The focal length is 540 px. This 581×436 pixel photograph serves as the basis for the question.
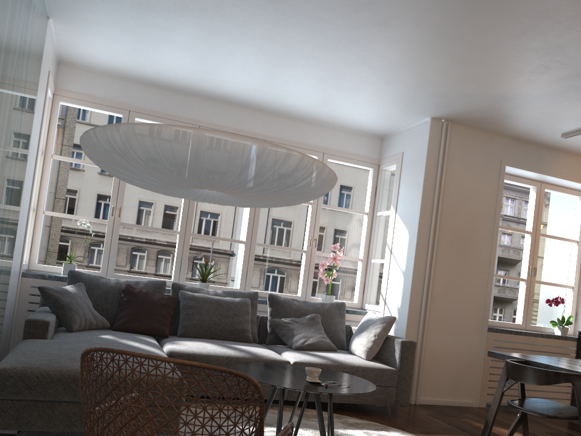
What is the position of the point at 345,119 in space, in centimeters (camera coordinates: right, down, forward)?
(58, -103, 578)

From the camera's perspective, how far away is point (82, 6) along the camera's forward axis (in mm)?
4008

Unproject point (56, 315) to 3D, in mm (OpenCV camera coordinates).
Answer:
(-1749, 726, 3978)

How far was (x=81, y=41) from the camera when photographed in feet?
15.2

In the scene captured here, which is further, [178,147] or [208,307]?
[208,307]

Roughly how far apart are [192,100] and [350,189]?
51216 mm

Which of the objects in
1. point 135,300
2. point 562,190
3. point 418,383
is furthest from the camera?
point 562,190

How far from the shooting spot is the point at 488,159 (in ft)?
18.3

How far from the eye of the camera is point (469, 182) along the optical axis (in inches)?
216

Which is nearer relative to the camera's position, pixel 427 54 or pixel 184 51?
pixel 427 54

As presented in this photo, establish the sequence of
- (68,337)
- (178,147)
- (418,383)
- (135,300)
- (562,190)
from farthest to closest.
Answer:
(562,190) > (418,383) > (135,300) > (68,337) > (178,147)

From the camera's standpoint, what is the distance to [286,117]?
19.3 feet

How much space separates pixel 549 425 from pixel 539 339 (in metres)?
1.03

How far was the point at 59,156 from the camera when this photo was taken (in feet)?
16.7

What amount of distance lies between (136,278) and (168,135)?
306 centimetres

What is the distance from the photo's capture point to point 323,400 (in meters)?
4.17

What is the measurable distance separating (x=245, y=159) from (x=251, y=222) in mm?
3129

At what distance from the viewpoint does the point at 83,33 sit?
176 inches

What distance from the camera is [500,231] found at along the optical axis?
5709 centimetres

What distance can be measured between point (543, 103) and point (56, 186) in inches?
2361

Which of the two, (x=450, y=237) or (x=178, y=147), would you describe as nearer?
(x=178, y=147)

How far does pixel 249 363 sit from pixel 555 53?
9.63 ft

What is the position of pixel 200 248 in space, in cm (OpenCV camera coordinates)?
(-980, 330, 5860)
